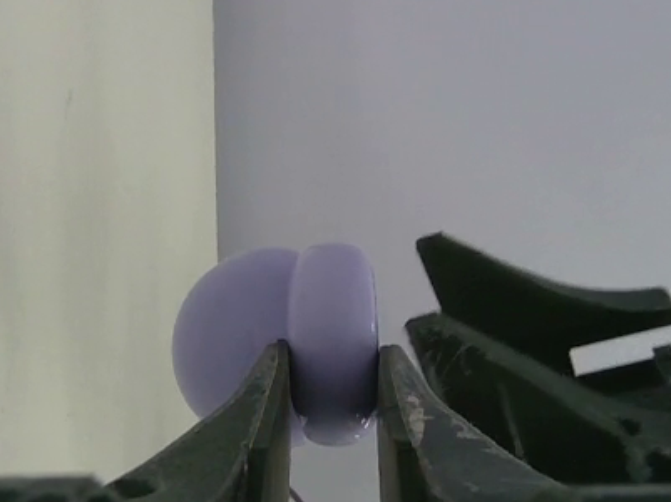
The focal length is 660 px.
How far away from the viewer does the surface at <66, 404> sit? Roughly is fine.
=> 37 centimetres
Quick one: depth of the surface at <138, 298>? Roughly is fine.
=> 48 centimetres
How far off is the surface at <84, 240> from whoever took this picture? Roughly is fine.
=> 39 centimetres
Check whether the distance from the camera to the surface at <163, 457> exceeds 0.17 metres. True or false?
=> False
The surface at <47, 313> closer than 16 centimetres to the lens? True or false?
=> False
